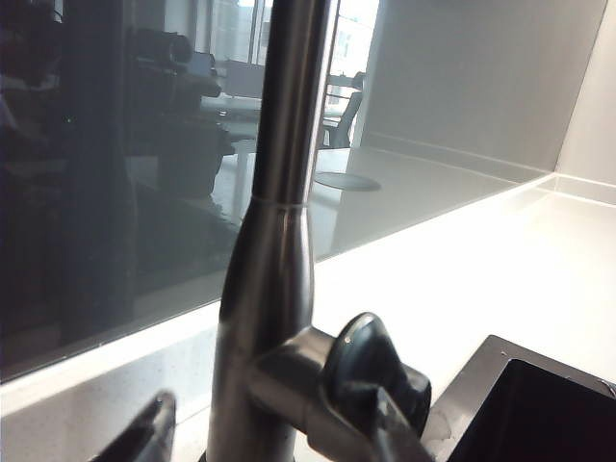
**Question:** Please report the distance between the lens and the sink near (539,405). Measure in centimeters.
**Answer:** 34.7

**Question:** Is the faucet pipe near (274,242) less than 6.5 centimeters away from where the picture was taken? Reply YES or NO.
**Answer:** NO

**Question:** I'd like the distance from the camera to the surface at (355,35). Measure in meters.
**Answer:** 0.320

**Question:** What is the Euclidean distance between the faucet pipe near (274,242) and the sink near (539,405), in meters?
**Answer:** 0.298

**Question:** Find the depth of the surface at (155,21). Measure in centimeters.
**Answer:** 19.2

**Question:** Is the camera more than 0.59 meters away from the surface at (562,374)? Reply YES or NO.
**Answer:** NO

